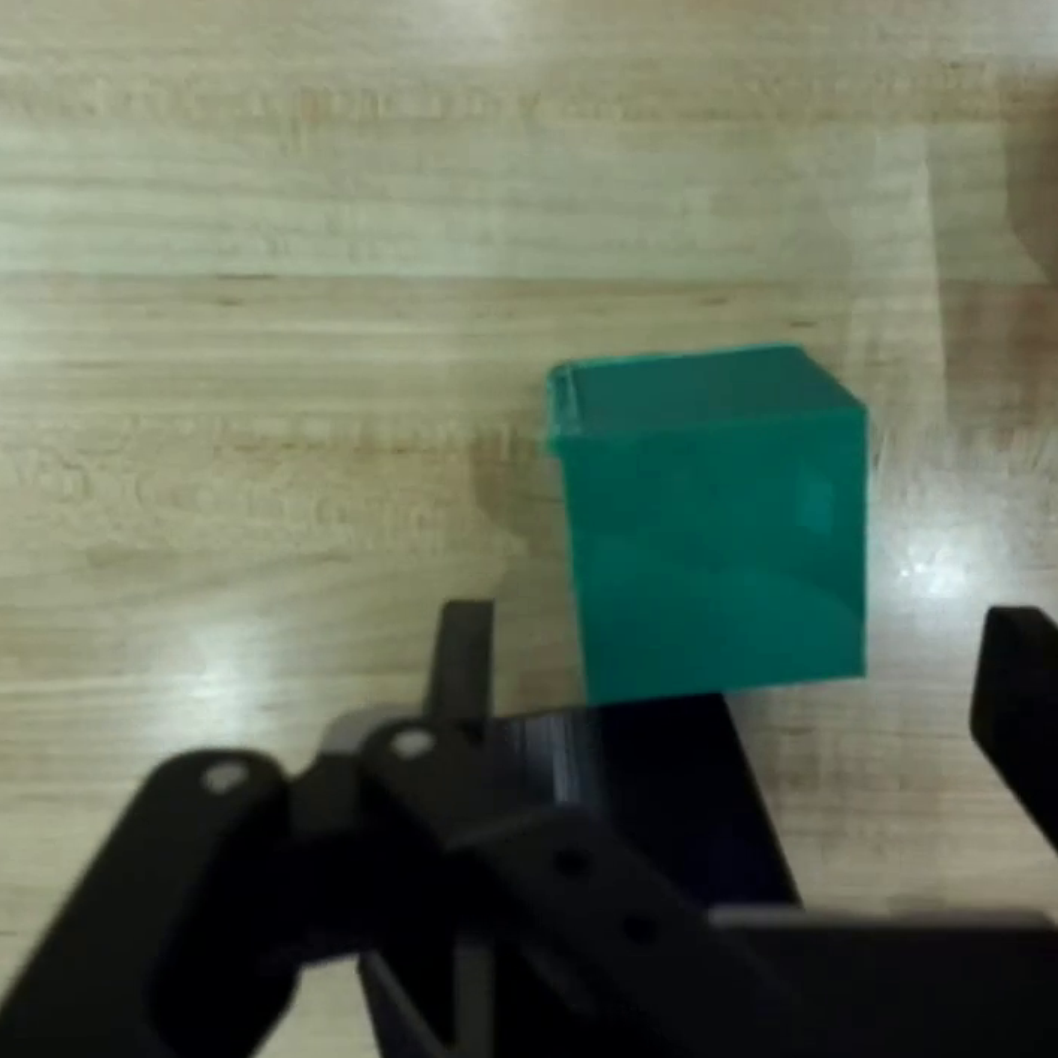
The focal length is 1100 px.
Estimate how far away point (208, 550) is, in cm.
21.2
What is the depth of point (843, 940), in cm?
9.3
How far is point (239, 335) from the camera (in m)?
0.197
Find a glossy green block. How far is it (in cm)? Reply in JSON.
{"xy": [710, 443], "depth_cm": 15.6}
